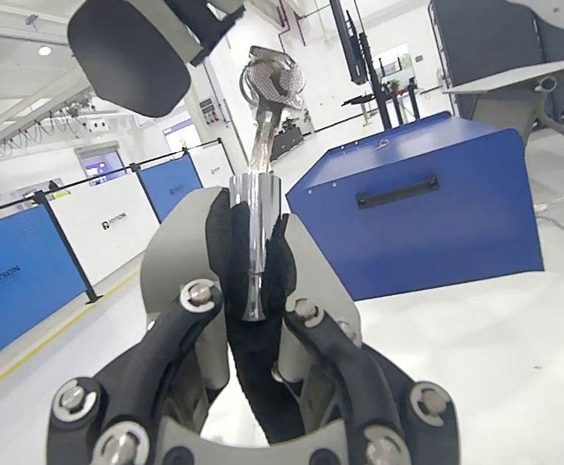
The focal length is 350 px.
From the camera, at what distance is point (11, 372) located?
7.740ft

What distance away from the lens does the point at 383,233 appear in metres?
0.666

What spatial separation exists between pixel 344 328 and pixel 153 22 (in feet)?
0.541

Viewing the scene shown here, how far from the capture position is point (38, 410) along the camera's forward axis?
175.4cm

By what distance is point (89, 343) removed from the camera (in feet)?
7.864

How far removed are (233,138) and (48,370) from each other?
4.852m

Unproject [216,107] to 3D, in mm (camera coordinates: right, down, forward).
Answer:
(-1094, -2090, 5665)

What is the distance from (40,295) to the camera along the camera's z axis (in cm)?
285.8

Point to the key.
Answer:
(272,87)

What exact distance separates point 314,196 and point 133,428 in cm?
64.1

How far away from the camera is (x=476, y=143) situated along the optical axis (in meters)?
0.580

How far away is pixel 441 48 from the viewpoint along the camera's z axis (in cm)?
340.3

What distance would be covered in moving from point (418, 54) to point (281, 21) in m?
3.452

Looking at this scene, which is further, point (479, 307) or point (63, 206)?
point (63, 206)

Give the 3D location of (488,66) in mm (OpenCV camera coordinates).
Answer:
(1984, -1584, 3340)

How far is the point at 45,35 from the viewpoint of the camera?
4.260 m

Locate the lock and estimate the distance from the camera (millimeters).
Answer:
(254,237), 118 millimeters

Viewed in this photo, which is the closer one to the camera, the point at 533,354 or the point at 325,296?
the point at 325,296

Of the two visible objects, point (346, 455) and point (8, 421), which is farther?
point (8, 421)
